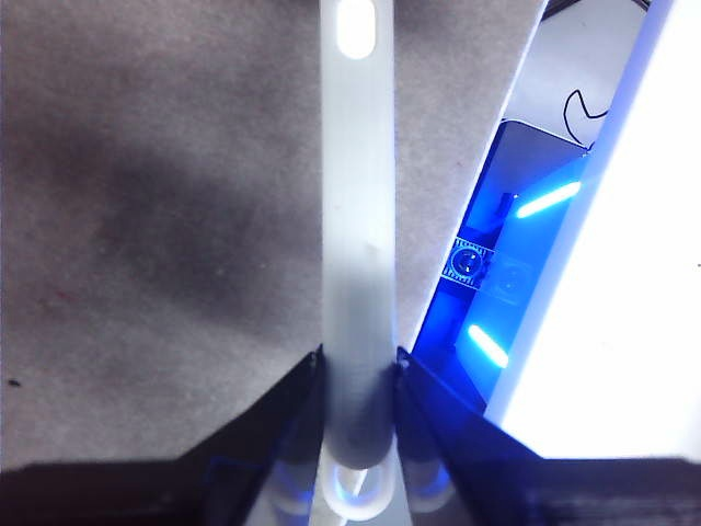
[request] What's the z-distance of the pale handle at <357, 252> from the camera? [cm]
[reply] 11.3 cm
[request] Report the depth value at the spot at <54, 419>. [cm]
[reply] 21.2 cm
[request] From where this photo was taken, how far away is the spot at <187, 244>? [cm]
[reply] 21.2 cm
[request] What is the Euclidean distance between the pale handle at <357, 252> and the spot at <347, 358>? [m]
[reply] 0.025 m
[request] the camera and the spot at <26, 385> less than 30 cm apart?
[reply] yep
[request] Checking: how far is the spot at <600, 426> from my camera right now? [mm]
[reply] 225 mm
